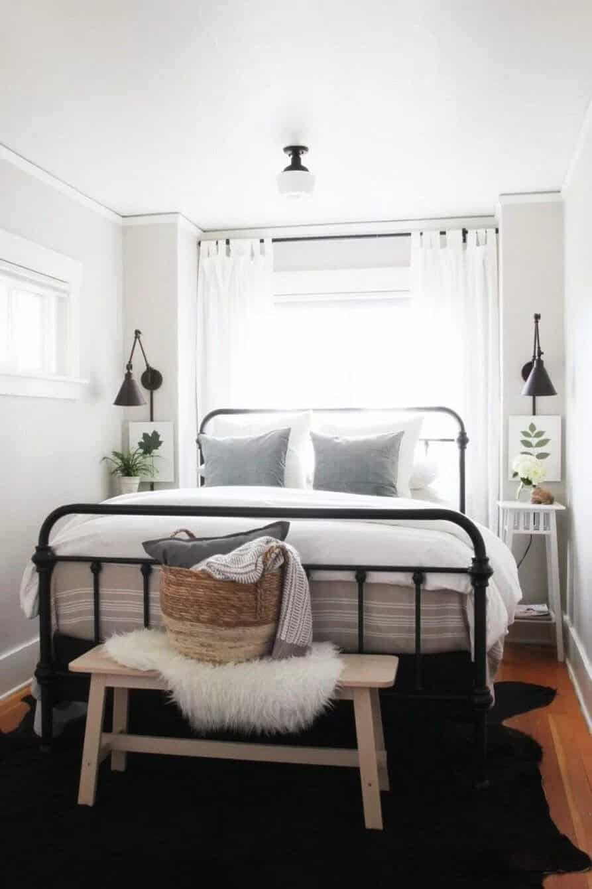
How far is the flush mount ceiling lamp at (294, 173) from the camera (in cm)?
346.9
